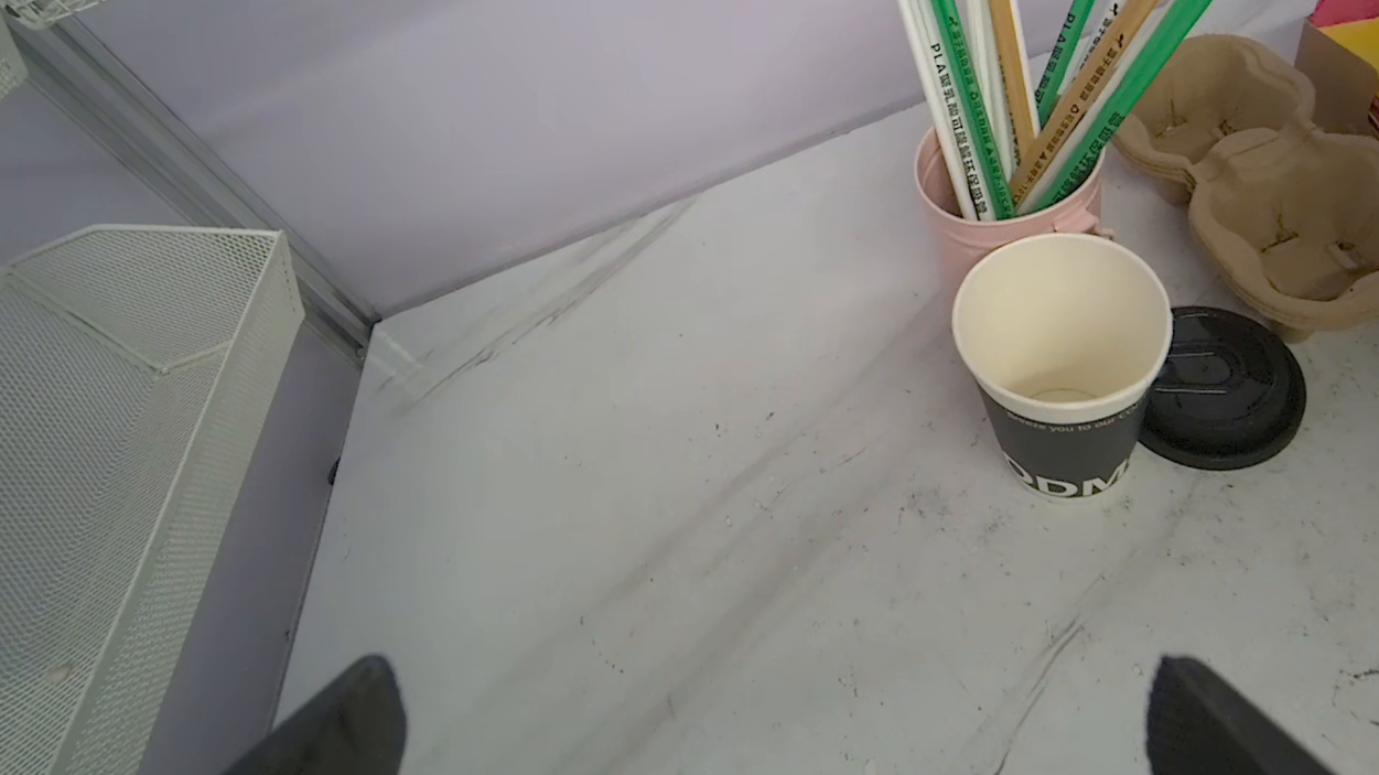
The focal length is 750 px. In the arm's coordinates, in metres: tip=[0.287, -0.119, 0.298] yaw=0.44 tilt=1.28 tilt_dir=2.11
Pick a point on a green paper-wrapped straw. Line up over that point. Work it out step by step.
Green paper-wrapped straw: at (1063, 62)
Spot straight below the gripper: below the image
Offset right in the image ~ 0.111 m
Offset up in the image ~ 0.307 m
Image right, in the arm's axes = (cos(yaw), sin(yaw)) = (cos(0.44), sin(0.44)) = (0.905, 0.426)
Image up, in the arm's axes = (-sin(yaw), cos(yaw)) = (-0.426, 0.905)
Move = offset right * image right + offset up * image up = 0.111 * (0.905, 0.426) + 0.307 * (-0.426, 0.905) = (-0.030, 0.325) m
Goal = tip + move = (0.287, -0.119) + (-0.030, 0.325) = (0.257, 0.206) m
Length of the move = sqrt((-0.030)**2 + 0.325**2) = 0.326 m
Lined up to begin with (within 0.02 m)? 0.326 >= 0.02, so no
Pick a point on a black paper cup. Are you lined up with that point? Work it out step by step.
Black paper cup: at (1063, 305)
Spot straight below the gripper: below the image
Offset right in the image ~ 0.083 m
Offset up in the image ~ 0.212 m
Image right, in the arm's axes = (cos(yaw), sin(yaw)) = (cos(0.44), sin(0.44)) = (0.905, 0.426)
Image up, in the arm's axes = (-sin(yaw), cos(yaw)) = (-0.426, 0.905)
Move = offset right * image right + offset up * image up = 0.083 * (0.905, 0.426) + 0.212 * (-0.426, 0.905) = (-0.015, 0.227) m
Goal = tip + move = (0.287, -0.119) + (-0.015, 0.227) = (0.272, 0.108) m
Length of the move = sqrt((-0.015)**2 + 0.227**2) = 0.227 m
Lined up (within 0.02 m)? 0.227 >= 0.02, so no
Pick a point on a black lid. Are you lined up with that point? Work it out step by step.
Black lid: at (1225, 397)
Spot straight below the gripper: below the image
Offset right in the image ~ 0.153 m
Offset up in the image ~ 0.192 m
Image right, in the arm's axes = (cos(yaw), sin(yaw)) = (cos(0.44), sin(0.44)) = (0.905, 0.426)
Image up, in the arm's axes = (-sin(yaw), cos(yaw)) = (-0.426, 0.905)
Move = offset right * image right + offset up * image up = 0.153 * (0.905, 0.426) + 0.192 * (-0.426, 0.905) = (0.057, 0.239) m
Goal = tip + move = (0.287, -0.119) + (0.057, 0.239) = (0.344, 0.120) m
Length of the move = sqrt(0.057**2 + 0.239**2) = 0.246 m
Lined up (within 0.02 m)? 0.246 >= 0.02, so no
